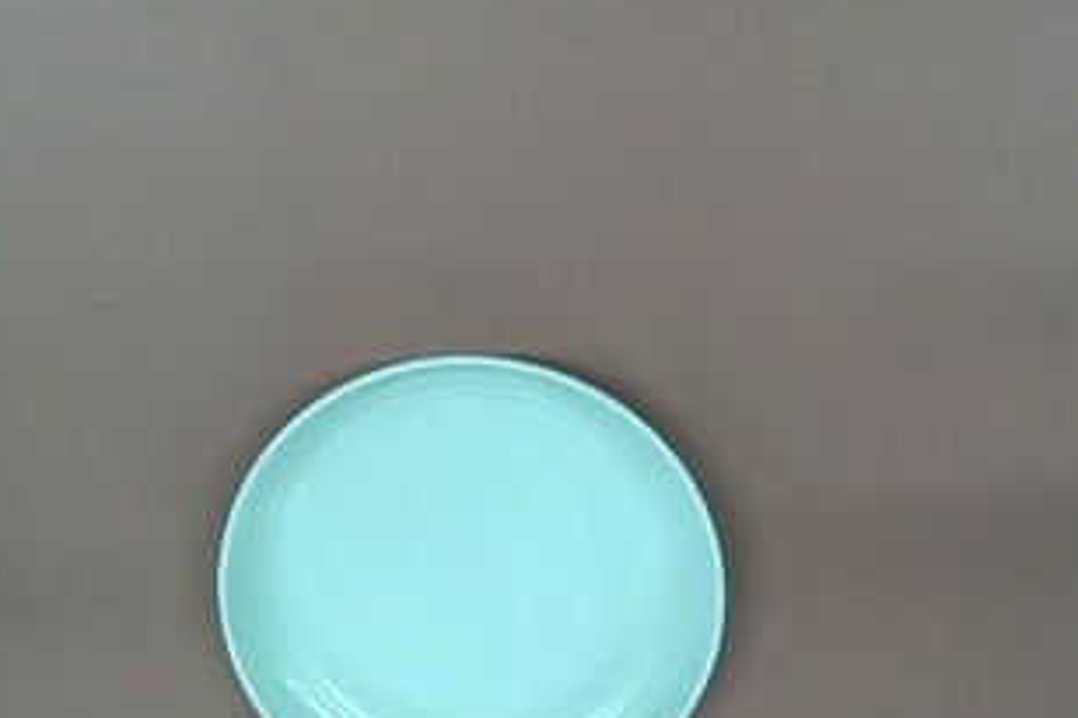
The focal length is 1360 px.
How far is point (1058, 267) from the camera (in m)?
0.524
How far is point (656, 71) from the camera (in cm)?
50.2
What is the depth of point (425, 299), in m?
0.524
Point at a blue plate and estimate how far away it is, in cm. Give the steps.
Pixel: (470, 565)
Edges: (218, 590), (722, 590)
Size in the image = 722 - 218 = 504 px
True size ≈ 19.8 cm
Distance = focal length · true size / size in the image = 1360 · 19.8 / 504 = 53.4 cm
